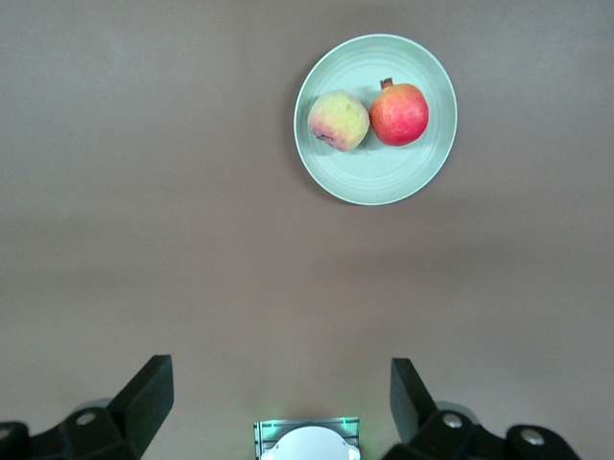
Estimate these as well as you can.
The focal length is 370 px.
Need depth of the point at (x=60, y=335) from the camera. I need it in centimetres. Digits only.
=> 59.9
how much behind the point at (x=140, y=396) is the point at (x=406, y=161)
I need it in centimetres. Digits only.
=> 41.8
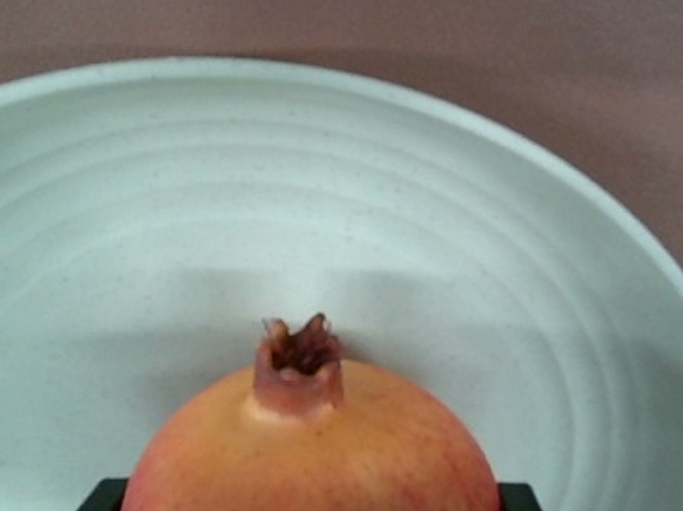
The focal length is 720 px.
Need depth of the point at (x=368, y=323) from the camera. I need it in centimetres. Digits only.
=> 16.2
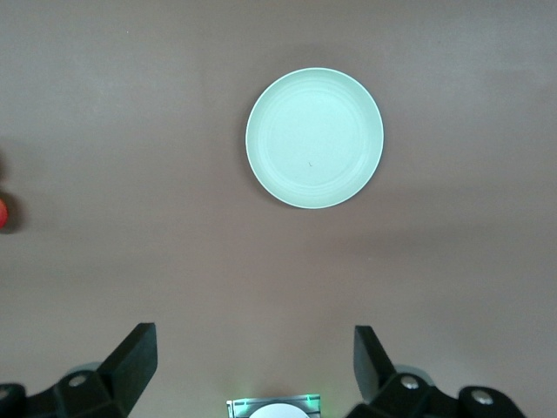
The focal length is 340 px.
Need depth of the point at (x=57, y=279) from the camera. I need it in centimetres. Digits only.
=> 61.4
